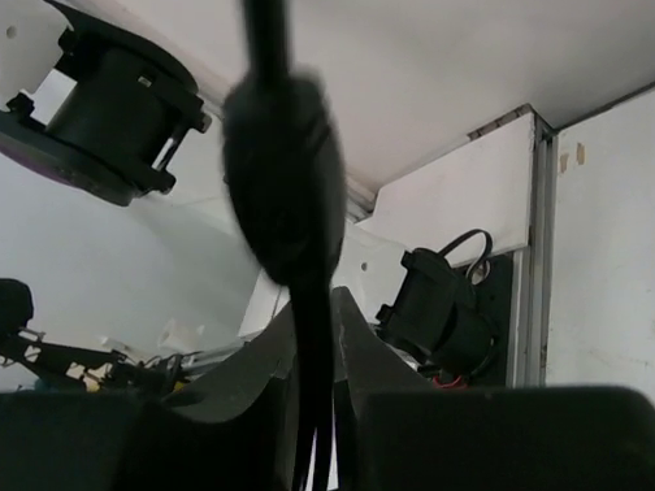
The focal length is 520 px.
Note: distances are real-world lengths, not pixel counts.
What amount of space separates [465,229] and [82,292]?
1.274m

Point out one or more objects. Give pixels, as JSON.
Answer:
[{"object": "cord", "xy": [315, 409]}]

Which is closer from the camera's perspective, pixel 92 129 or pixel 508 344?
pixel 92 129

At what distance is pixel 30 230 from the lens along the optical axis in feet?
4.228

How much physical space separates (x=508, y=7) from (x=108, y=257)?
45.28 inches

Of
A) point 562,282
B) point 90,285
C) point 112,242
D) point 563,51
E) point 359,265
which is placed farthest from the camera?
point 90,285

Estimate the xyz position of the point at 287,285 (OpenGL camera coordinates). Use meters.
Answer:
(-0.008, -0.008, -0.099)

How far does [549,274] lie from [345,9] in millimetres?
356

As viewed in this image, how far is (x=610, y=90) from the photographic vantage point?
57.0cm

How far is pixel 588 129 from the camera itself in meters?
0.520

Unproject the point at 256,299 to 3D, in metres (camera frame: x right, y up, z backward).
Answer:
(-0.133, -0.101, -0.977)

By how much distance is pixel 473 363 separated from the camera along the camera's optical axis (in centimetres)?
46.3

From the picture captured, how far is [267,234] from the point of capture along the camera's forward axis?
0.093 metres

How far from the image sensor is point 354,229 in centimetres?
39.1

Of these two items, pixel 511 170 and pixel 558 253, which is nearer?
pixel 558 253

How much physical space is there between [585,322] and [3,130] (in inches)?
17.14

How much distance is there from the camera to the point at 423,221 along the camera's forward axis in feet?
2.205

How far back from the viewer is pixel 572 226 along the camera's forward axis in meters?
0.477
